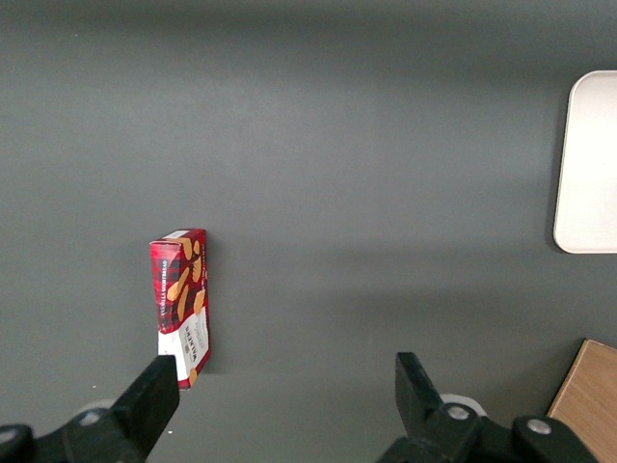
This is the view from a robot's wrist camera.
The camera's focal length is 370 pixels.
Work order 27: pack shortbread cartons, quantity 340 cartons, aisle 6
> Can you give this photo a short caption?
Red biscuit box on a grey surface
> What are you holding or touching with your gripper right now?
Nothing
> Where along the depth axis is the biscuit box located at (181, 304), counting from the camera (millimeters)? No need to be exact.
Around 481 mm.
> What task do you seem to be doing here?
Possibly getting ready to pick something up; it's not clear
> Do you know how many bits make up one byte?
Eight
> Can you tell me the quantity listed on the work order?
340 cartons
